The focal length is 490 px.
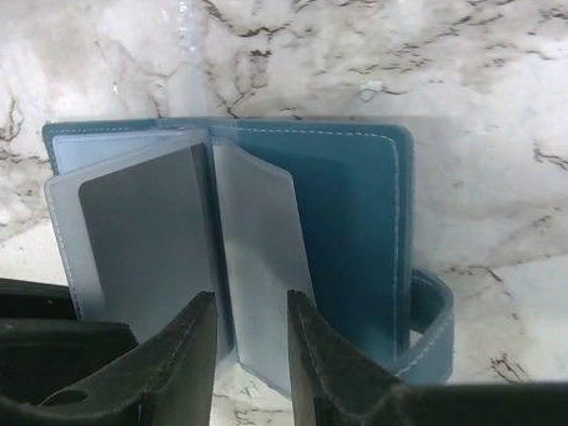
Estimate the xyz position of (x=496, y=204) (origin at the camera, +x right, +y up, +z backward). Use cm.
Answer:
(6.3, 0.2, -14.6)

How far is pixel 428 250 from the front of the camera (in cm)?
16.0

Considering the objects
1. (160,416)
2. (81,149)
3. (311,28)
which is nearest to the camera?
(160,416)

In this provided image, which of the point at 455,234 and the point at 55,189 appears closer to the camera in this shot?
the point at 55,189

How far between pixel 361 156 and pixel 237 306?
0.081 meters

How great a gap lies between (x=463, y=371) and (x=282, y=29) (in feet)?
0.425

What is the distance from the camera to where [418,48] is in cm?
14.1

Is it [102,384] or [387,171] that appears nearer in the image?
[102,384]

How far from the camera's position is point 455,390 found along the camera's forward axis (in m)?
0.034

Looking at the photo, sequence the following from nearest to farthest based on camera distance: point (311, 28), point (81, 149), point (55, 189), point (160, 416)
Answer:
point (160, 416) < point (55, 189) < point (311, 28) < point (81, 149)

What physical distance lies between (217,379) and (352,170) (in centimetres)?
12.2

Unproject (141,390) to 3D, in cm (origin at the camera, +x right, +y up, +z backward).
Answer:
(-2.3, -2.8, -7.5)

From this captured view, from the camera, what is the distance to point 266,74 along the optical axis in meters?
0.162

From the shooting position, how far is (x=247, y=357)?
0.622 feet

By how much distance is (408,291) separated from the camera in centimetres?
14.0

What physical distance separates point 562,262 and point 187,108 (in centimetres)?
13.2

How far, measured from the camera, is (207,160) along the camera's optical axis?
0.554 ft

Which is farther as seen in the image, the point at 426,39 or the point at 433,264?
the point at 433,264

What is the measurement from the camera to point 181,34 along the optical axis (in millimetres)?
169

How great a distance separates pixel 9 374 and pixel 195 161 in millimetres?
84

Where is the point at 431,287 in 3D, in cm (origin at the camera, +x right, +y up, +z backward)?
(4.3, -2.2, -14.4)

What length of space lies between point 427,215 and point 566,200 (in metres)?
0.038

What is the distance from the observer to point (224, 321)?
0.188 meters
